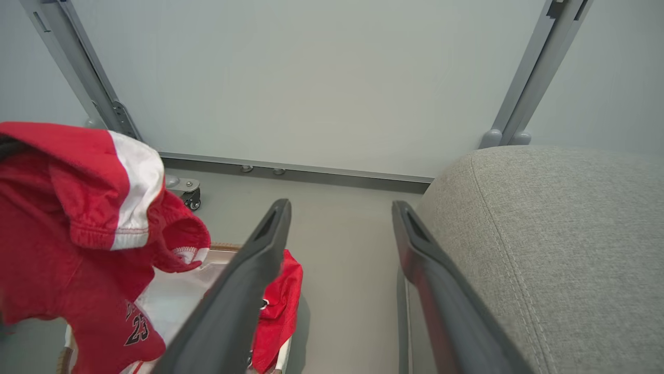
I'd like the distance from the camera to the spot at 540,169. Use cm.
28.2 cm
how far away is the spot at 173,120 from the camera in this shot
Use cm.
67.4 cm
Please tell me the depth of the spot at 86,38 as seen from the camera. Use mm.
549 mm
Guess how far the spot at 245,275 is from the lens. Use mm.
73 mm
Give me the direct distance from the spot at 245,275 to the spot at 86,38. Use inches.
32.0 in
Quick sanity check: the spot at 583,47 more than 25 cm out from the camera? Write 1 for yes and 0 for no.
1
